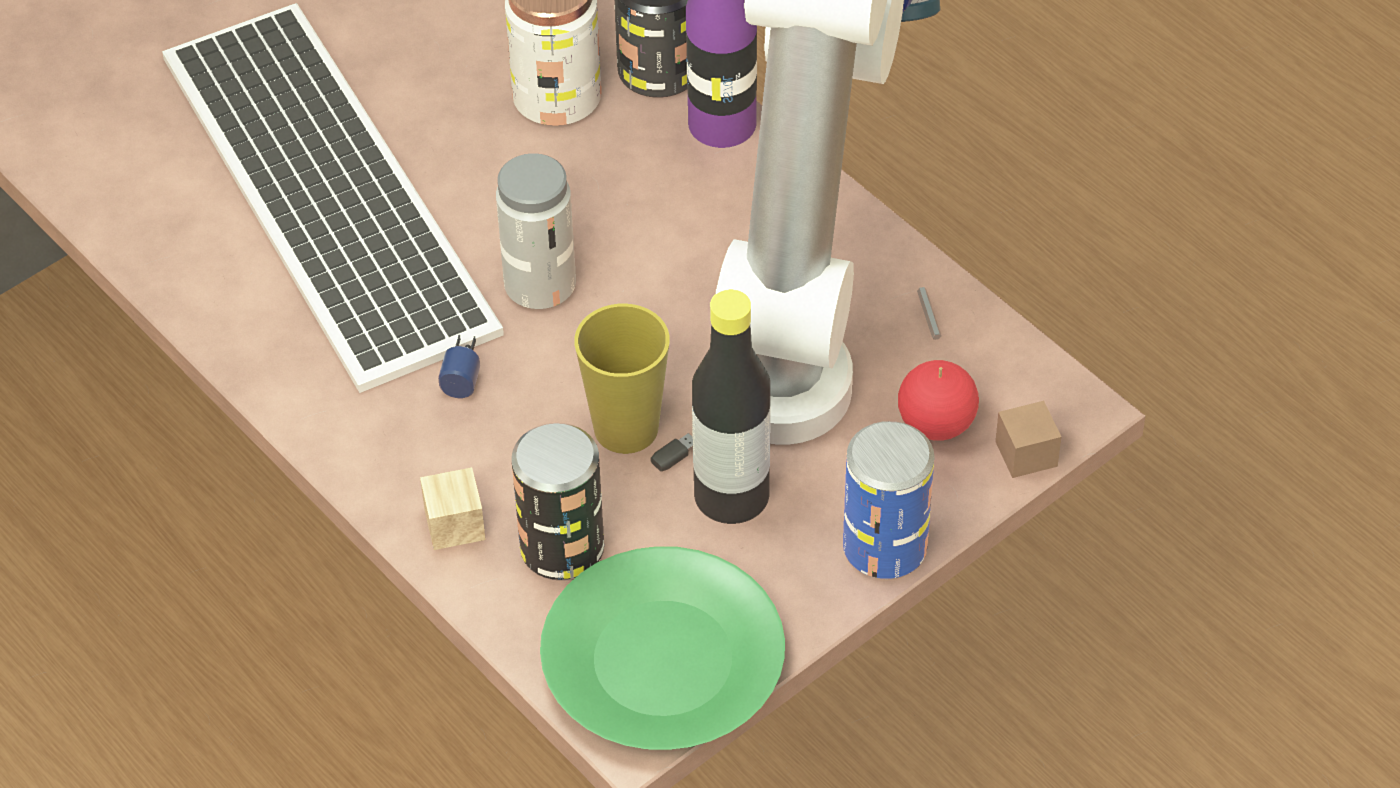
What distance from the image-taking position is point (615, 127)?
2.711 meters

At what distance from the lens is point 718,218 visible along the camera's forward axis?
2.642 m

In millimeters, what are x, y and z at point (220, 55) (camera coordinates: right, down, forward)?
(-425, -300, 2748)

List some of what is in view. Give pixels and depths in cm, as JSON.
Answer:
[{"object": "can", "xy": [887, 499], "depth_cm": 231.9}, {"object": "plug", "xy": [459, 370], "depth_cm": 249.5}]

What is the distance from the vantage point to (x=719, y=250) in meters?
2.619

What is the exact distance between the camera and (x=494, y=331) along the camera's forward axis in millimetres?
2551

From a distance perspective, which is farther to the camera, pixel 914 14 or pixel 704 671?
pixel 914 14

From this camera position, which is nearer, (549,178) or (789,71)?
(789,71)

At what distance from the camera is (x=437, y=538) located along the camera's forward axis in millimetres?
2416

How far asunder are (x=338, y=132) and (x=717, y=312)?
0.553 meters

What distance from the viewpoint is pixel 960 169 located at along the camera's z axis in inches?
144.91

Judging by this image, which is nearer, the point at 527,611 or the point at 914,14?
the point at 527,611

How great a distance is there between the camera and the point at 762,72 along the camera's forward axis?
3786 mm

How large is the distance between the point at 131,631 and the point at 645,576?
41.39 inches

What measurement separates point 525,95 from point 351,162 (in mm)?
162

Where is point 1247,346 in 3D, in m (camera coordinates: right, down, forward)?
(0.620, -0.054, 3.505)

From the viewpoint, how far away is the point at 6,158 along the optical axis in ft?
8.843

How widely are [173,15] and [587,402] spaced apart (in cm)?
59.4
